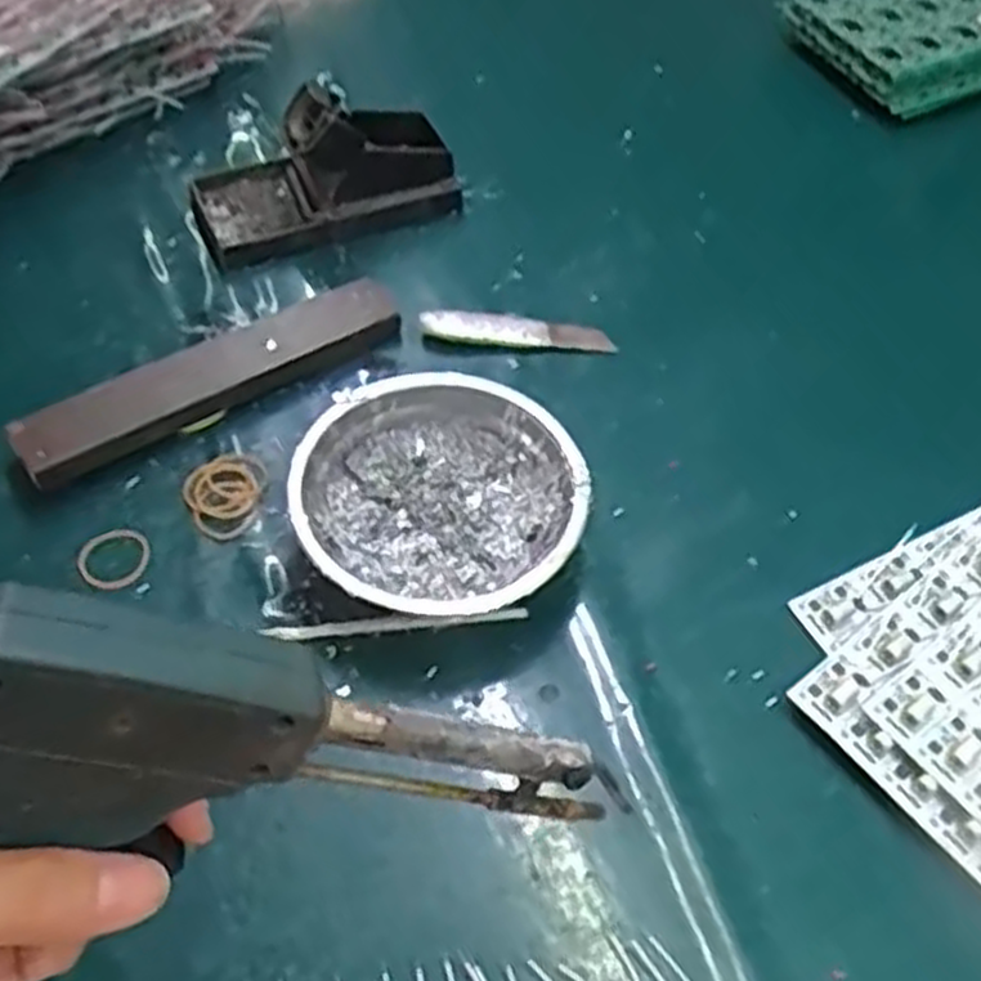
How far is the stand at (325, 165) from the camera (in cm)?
59.3
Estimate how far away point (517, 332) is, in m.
0.548
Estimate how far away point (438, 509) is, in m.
0.441
